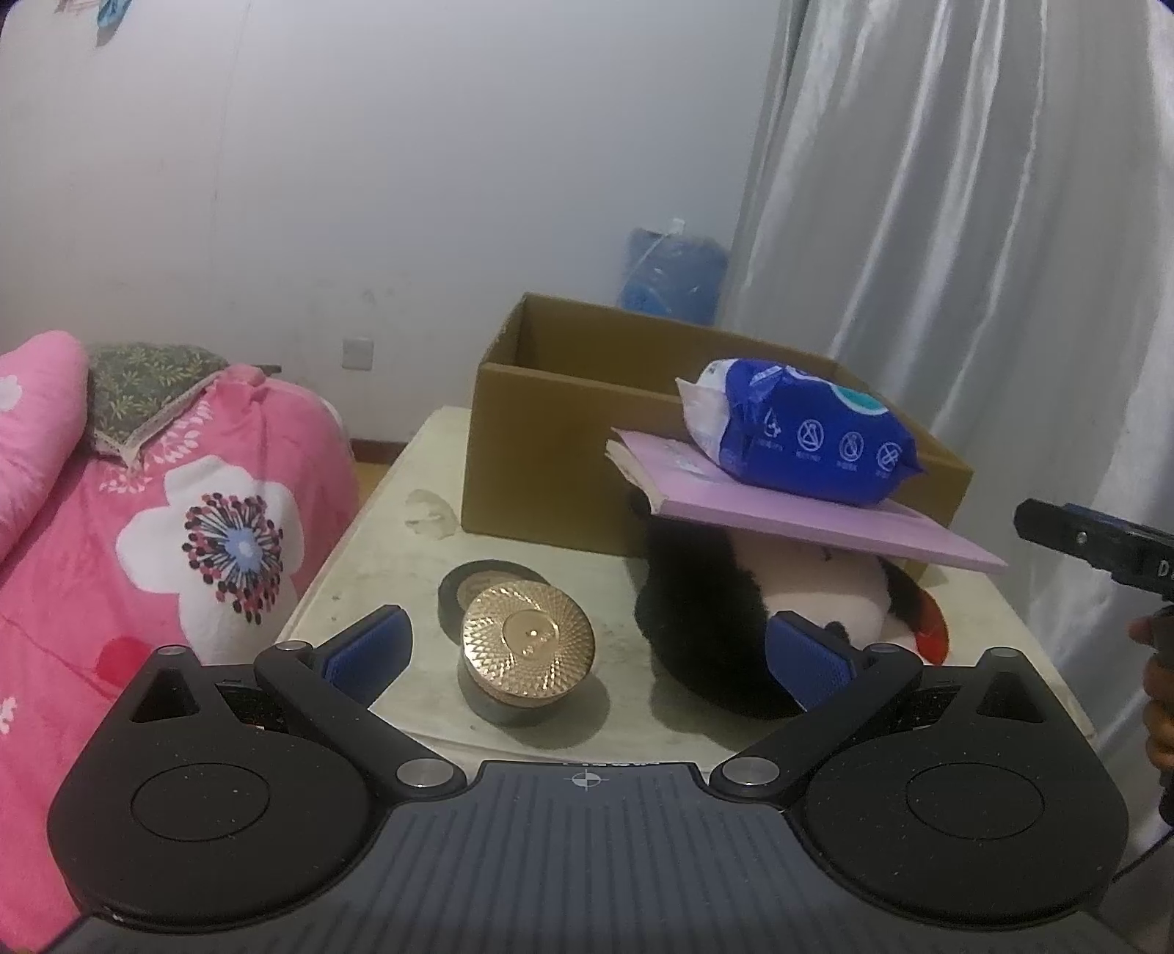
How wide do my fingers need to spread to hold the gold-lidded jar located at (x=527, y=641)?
5.1 cm

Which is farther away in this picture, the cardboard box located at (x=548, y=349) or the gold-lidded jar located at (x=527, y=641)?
the cardboard box

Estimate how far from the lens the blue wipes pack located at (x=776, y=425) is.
22.9 cm

